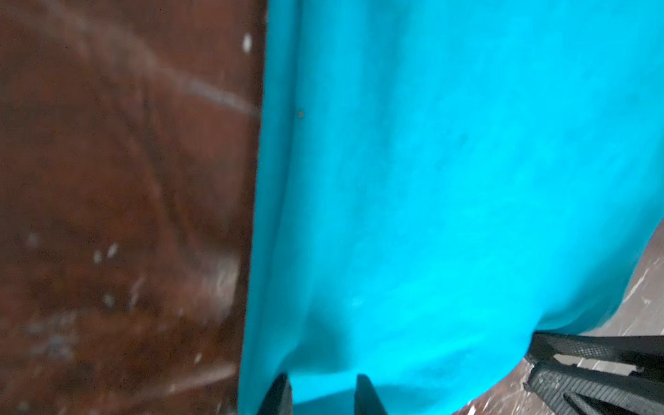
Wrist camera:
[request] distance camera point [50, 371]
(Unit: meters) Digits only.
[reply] 0.061
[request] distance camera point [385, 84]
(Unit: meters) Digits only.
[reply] 0.067
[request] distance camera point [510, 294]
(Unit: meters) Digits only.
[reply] 0.135
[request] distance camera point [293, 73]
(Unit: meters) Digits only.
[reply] 0.064
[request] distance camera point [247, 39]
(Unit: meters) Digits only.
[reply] 0.060
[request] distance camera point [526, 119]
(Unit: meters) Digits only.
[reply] 0.088
